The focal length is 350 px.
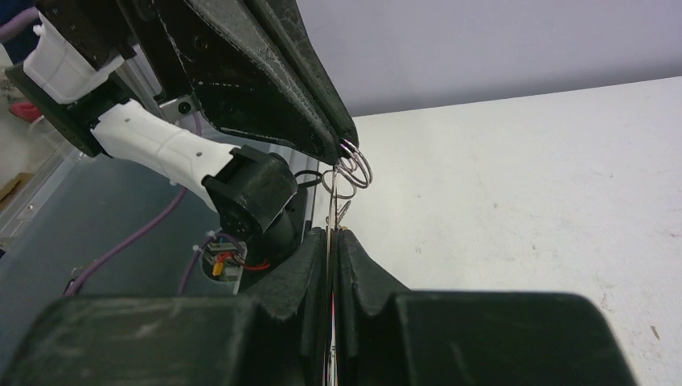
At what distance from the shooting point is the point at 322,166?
560 millimetres

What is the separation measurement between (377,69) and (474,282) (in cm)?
36.9

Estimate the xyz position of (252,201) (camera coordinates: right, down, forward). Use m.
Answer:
(-0.085, 0.009, 0.346)

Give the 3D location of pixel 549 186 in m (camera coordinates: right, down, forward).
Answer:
(0.276, -0.007, 0.452)

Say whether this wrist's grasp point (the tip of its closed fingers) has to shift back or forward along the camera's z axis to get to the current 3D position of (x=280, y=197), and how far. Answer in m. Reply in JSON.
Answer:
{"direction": "forward", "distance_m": 0.219}

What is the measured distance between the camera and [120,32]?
235 mm

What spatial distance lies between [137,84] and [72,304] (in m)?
0.639

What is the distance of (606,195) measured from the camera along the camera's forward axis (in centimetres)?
42.9

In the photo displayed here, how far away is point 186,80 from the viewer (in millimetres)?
163

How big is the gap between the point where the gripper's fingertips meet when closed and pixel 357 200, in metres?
0.350

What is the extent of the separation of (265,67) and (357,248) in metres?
0.071

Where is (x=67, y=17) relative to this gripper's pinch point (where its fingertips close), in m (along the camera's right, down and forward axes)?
(-0.175, -0.133, 0.076)

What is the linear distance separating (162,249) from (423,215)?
37.1 centimetres

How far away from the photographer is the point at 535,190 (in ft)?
1.485

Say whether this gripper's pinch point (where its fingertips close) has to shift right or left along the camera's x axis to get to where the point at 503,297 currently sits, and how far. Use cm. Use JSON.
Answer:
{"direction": "right", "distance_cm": 1.9}

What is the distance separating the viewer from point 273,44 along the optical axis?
12.8cm

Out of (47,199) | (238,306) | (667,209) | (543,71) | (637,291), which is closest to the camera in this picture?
(238,306)

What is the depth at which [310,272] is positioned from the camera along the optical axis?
0.308 ft

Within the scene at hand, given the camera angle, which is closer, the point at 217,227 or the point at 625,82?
the point at 217,227

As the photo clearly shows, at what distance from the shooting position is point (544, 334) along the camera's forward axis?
31mm

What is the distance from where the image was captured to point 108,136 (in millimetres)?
417

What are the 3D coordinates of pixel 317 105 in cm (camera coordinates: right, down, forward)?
(-0.8, -3.1, 12.5)

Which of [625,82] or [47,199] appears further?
[47,199]

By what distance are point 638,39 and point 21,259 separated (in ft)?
3.320

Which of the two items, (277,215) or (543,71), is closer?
(277,215)

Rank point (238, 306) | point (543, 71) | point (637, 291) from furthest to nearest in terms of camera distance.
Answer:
1. point (543, 71)
2. point (637, 291)
3. point (238, 306)

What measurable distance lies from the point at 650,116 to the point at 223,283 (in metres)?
0.643
